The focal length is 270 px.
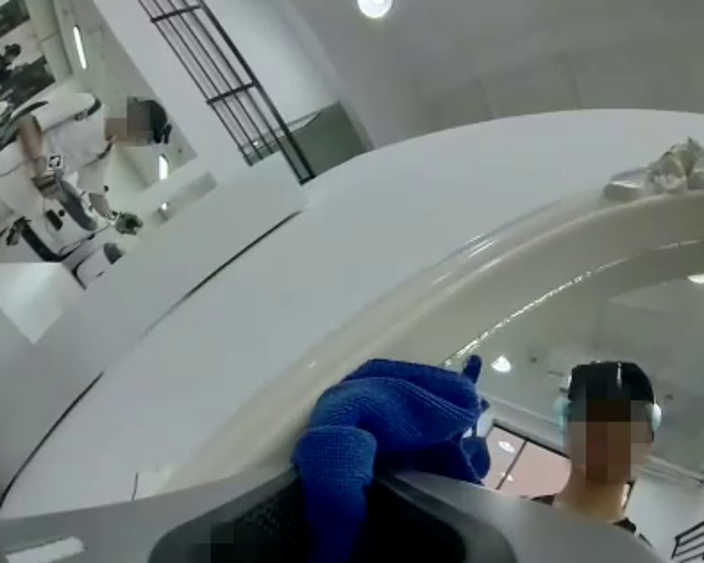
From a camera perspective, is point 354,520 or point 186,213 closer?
point 354,520

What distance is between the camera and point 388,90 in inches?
142.41

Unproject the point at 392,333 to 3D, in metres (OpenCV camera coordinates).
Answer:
(0.020, 0.026, 0.132)

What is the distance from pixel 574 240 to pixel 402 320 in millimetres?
114

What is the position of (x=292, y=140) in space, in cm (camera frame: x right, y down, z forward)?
(-83.4, -205.7, 372.2)

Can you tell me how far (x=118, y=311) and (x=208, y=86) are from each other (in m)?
3.64

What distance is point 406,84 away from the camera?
3.48m

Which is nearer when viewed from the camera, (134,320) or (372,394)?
(372,394)

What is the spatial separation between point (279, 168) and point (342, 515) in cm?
121.1

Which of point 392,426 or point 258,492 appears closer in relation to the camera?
point 258,492

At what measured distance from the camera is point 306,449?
0.268ft

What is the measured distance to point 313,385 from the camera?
0.13m

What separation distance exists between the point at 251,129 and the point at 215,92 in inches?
27.69

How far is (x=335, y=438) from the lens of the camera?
8.3 cm

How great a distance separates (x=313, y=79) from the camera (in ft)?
12.42

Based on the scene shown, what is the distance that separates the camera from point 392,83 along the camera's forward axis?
3.53 m

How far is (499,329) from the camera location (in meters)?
0.14

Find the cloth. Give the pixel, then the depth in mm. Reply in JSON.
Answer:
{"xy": [381, 426], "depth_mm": 91}
